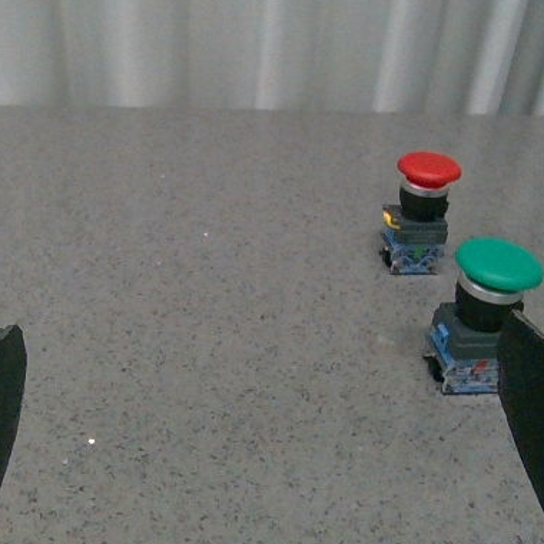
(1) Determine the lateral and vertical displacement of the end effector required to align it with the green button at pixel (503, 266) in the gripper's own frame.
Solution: Right by 13.5 cm; down by 8.4 cm.
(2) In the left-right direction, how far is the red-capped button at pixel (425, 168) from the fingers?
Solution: Right by 13.5 cm.
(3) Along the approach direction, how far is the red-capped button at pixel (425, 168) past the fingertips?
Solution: 24.9 cm.
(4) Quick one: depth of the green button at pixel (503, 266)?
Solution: 26.8 cm.
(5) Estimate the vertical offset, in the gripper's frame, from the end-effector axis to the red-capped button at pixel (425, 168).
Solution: Down by 8.2 cm.
